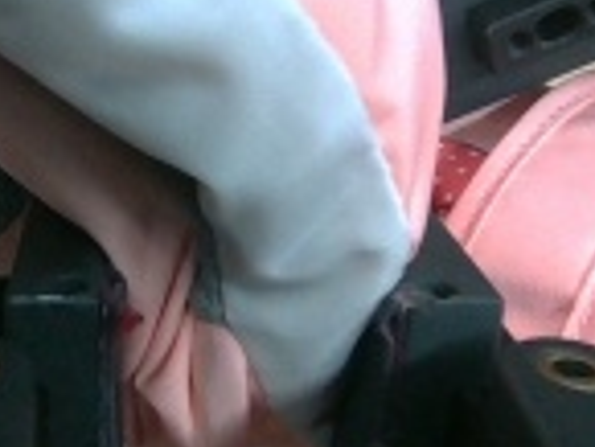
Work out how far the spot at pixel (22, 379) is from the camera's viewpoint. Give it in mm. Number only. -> 69
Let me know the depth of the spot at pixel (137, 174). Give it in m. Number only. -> 0.078
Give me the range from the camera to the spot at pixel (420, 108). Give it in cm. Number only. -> 8.5
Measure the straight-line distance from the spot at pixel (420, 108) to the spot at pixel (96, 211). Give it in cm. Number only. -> 3.1
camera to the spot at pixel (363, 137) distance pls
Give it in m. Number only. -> 0.074
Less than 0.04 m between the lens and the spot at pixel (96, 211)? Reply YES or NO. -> NO
